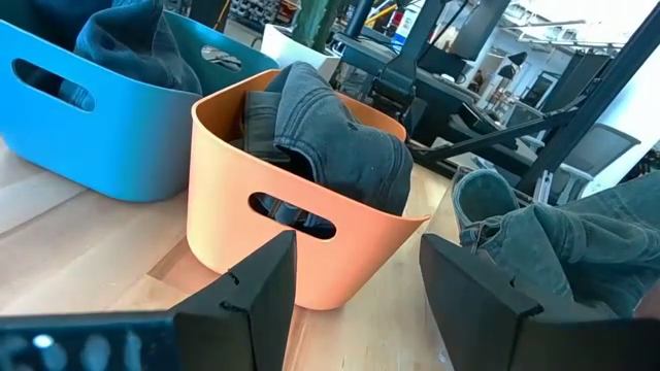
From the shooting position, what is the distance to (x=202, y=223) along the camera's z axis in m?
0.238

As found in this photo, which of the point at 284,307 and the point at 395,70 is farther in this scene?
the point at 395,70

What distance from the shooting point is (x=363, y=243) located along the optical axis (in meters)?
0.228

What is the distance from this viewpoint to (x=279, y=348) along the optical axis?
3.33 inches

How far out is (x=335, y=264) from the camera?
241mm

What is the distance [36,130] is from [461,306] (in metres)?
0.314

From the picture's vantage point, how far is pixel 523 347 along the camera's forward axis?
0.195 feet

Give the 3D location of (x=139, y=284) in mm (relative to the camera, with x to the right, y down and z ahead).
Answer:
(-128, 64, 220)

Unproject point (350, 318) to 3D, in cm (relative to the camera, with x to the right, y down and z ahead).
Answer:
(1.4, 10.4, 26.8)

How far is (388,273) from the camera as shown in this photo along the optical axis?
32.8 centimetres

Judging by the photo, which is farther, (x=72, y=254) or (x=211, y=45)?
(x=211, y=45)

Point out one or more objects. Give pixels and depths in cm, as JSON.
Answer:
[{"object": "blue bin", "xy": [103, 144], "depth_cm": 24.5}]

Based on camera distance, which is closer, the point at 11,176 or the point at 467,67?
the point at 11,176

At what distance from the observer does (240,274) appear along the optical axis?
7.4 cm

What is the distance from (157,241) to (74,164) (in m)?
0.089

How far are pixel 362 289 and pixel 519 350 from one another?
0.808ft

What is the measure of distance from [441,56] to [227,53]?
879 mm

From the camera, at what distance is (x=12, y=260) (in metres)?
0.202
